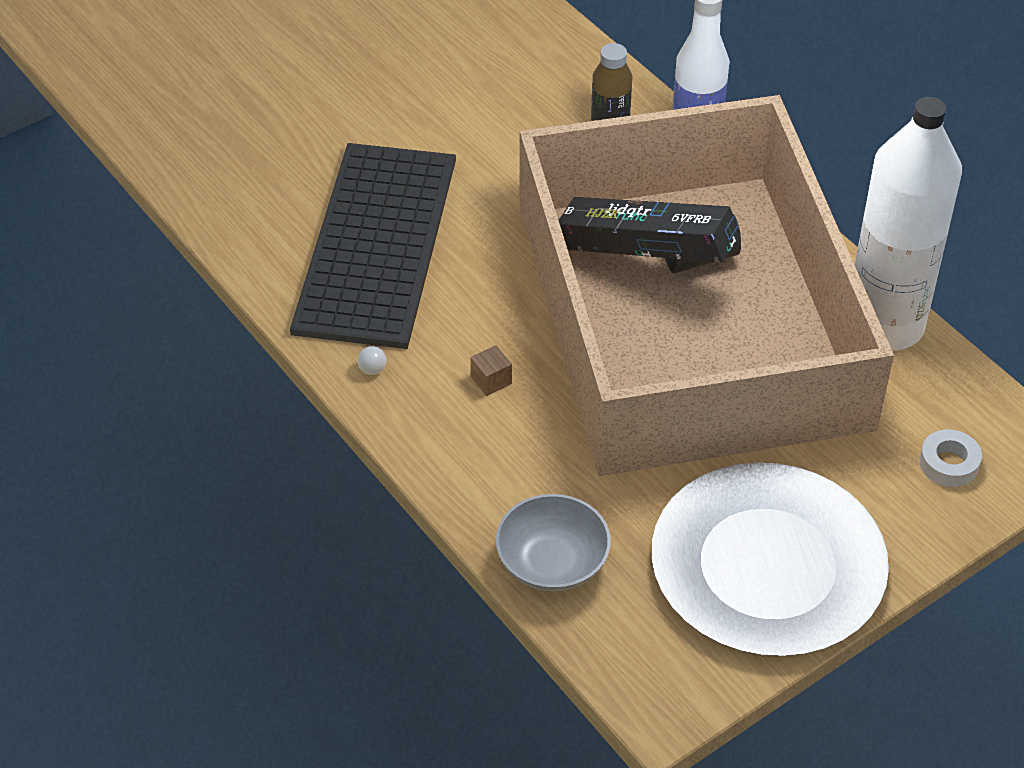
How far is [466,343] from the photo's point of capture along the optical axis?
2.165 meters

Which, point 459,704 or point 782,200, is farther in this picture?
point 459,704

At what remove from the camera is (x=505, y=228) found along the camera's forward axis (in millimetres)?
2280

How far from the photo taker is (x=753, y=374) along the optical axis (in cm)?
197.8

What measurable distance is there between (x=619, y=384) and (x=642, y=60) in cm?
148.1

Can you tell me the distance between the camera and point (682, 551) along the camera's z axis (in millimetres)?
1972

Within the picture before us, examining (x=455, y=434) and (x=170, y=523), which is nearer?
(x=455, y=434)

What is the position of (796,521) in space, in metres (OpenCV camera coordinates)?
(0.286, 0.138, 2.004)

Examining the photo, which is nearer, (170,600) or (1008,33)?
(170,600)

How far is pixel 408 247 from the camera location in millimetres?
2236

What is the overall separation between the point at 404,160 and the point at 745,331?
18.08 inches

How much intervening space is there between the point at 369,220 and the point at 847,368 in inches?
23.29

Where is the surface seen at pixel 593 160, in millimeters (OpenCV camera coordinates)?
(92, -253, 2250)

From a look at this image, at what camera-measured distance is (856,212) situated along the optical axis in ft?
10.631

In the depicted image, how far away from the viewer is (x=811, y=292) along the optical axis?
2.203 m

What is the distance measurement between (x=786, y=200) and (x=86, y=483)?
3.855ft

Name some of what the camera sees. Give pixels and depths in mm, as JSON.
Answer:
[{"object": "keyboard", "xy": [374, 246], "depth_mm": 2237}, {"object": "bowl", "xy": [553, 542], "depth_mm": 1987}]

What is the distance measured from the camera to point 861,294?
204.8cm
